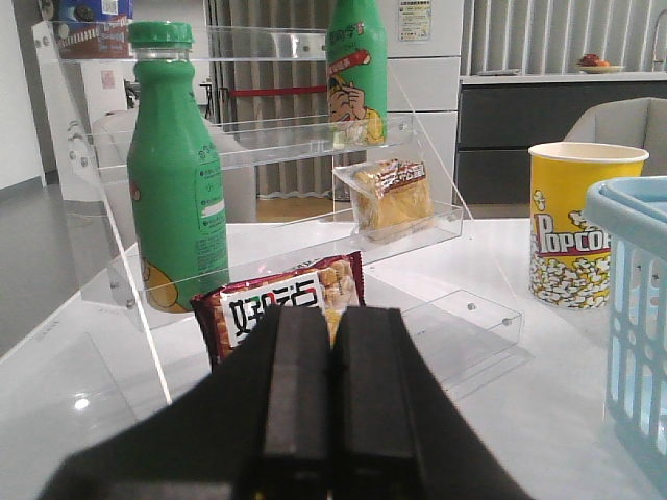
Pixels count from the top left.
depth of the bread at (391, 194): 497 millimeters.
sensor-to-spot at (434, 41) distance: 3400 millimeters.
distance between the bread at (391, 194) and the green bottle at (175, 177): 219 millimeters.
d(the spot at (339, 429), the spot at (650, 136)): 1810 millimeters.
spatial distance the spot at (368, 209) to the spot at (46, 467): 337 millimeters.
the green bottle at (175, 177) camera range: 353 millimeters.
Euclidean the spot at (411, 369)–the spot at (434, 41): 3598 millimeters.
